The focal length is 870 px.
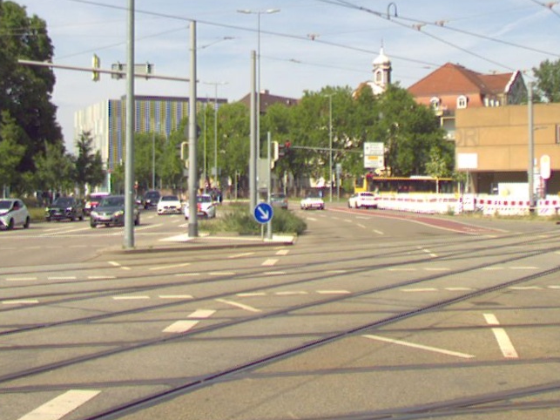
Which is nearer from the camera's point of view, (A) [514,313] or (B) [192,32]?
(A) [514,313]

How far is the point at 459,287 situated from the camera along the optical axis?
13645mm

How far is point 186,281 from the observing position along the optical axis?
14.6 metres

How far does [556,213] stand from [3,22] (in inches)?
1783

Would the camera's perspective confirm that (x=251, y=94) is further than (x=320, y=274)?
Yes

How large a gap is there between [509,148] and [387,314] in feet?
187

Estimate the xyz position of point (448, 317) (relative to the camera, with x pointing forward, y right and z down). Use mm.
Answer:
(10716, 1986, 1234)

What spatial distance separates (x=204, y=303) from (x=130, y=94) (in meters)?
11.7

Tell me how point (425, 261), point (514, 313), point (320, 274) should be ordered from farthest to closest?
point (425, 261) > point (320, 274) > point (514, 313)

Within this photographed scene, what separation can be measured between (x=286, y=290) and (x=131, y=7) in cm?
1168

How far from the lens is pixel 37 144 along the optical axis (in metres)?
72.5

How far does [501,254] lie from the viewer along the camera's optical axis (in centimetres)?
2085

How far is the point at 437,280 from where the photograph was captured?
14776mm

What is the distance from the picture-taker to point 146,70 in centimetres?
2959

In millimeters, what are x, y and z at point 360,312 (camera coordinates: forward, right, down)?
(10929, 971, 1217)

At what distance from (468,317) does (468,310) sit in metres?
0.61

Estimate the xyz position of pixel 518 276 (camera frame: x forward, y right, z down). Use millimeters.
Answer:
(15726, 4117, 1109)

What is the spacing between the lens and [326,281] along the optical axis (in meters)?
14.6

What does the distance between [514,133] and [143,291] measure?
184 ft

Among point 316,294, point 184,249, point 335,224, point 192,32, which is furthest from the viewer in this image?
point 335,224

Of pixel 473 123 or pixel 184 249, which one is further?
pixel 473 123

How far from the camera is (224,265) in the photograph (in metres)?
18.0

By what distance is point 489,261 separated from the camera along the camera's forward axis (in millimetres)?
19076
